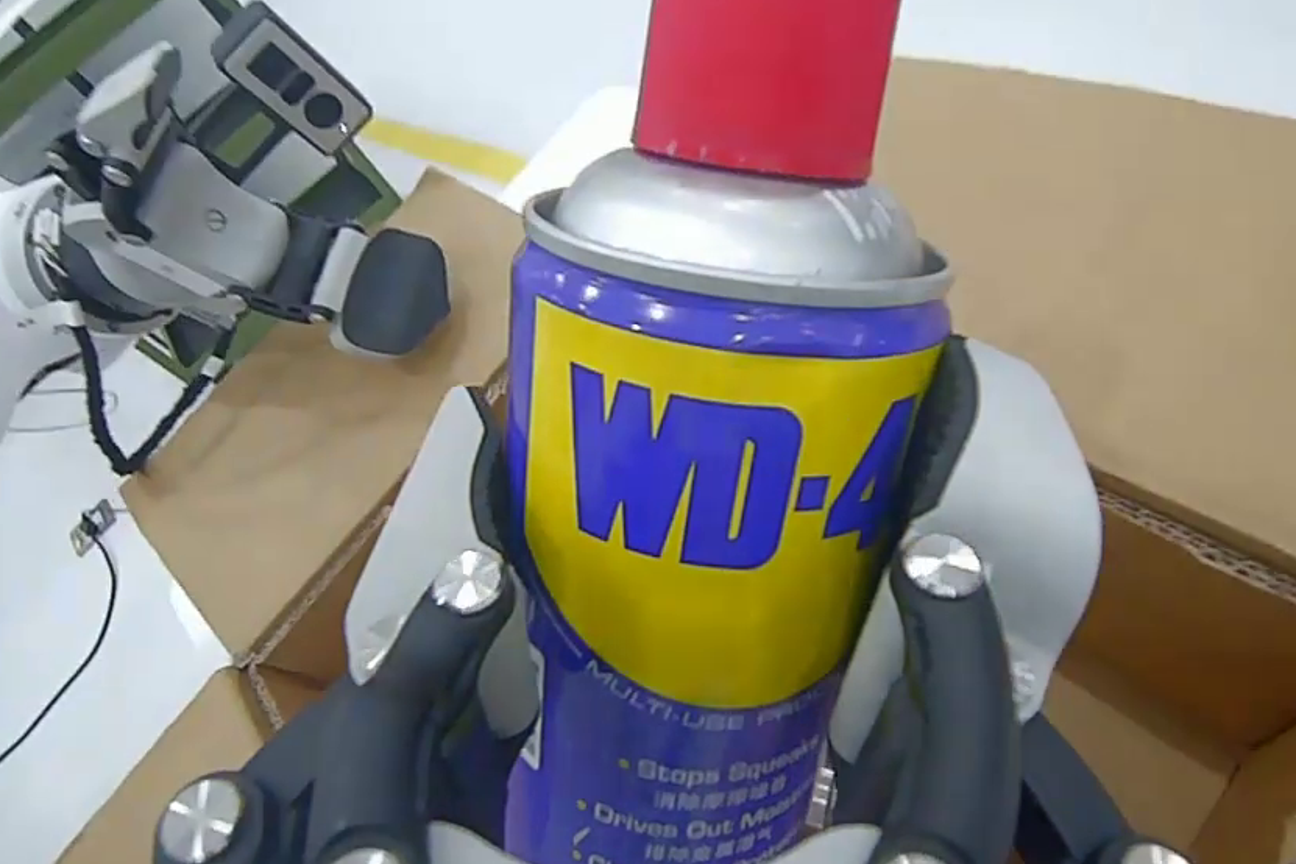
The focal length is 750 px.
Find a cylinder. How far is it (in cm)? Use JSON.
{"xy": [732, 318], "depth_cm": 8.6}
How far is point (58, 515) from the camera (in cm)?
178.3
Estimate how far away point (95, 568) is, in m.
1.613
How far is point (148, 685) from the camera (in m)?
1.367
